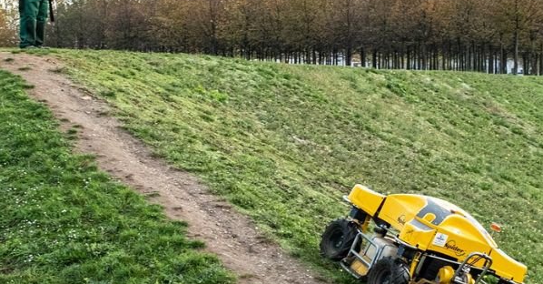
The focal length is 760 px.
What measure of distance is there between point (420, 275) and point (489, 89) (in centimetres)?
2779

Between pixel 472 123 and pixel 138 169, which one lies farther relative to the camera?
pixel 472 123

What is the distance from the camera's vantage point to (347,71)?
29.8 meters

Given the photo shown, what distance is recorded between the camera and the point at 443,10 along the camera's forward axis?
192 ft

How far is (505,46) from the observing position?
63275mm

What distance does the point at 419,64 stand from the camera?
206 ft

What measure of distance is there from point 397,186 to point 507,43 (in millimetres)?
46900

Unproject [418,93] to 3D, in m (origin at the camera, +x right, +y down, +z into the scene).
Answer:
(5.92, -1.97, 30.98)

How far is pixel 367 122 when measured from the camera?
80.9ft

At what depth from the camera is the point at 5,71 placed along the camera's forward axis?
57.2 feet

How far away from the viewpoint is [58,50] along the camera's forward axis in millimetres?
20166

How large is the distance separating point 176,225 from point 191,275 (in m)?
1.44

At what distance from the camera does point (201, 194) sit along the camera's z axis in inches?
526

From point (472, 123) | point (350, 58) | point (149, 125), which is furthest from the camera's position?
point (350, 58)

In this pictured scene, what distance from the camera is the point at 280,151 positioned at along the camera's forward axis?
61.2 ft

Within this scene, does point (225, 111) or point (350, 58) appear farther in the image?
point (350, 58)

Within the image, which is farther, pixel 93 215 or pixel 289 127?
pixel 289 127

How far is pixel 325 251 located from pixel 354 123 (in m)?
12.2

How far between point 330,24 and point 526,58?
25373mm

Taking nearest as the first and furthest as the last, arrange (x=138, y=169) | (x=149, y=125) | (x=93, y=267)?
(x=93, y=267), (x=138, y=169), (x=149, y=125)

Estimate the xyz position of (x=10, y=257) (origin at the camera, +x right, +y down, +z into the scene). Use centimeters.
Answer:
(-376, 166, 1091)

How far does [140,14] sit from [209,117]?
4336 cm

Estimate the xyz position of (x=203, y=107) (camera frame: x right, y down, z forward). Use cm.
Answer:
(-177, -89, 1985)
